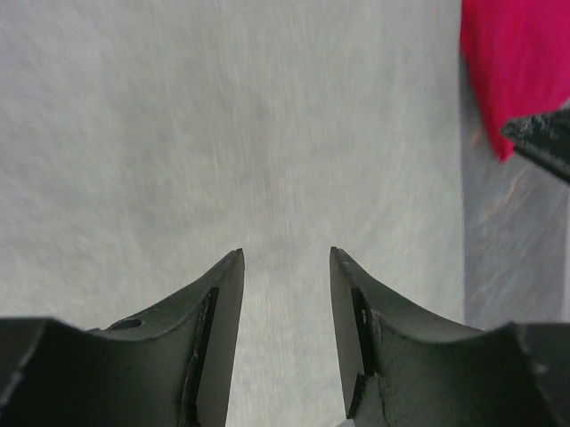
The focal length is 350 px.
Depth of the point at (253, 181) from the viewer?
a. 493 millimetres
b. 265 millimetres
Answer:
b.
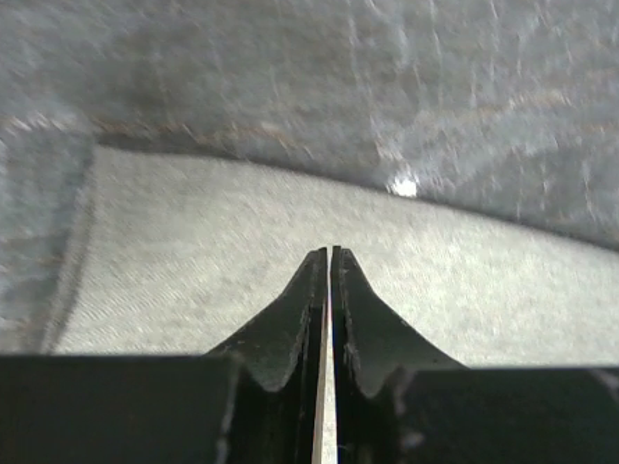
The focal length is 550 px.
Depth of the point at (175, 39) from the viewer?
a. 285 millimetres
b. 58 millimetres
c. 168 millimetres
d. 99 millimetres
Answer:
c.
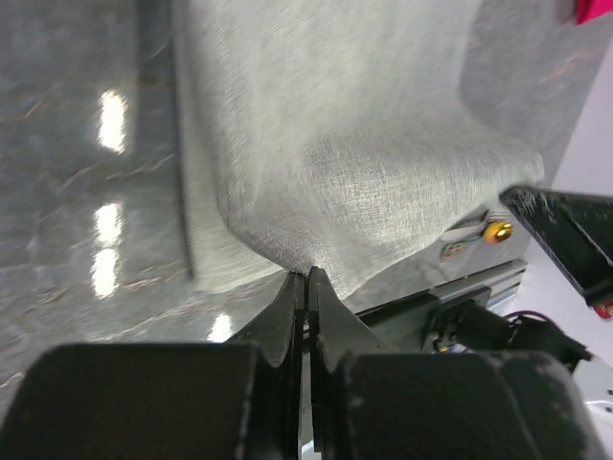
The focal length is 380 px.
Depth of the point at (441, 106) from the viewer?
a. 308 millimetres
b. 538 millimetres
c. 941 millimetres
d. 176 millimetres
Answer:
a.
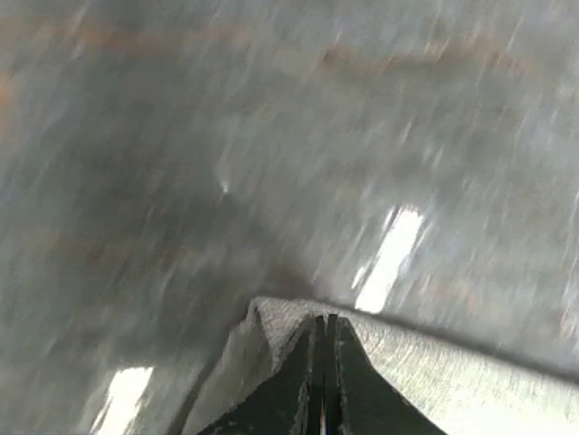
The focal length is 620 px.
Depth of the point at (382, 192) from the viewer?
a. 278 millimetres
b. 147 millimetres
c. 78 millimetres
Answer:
b.
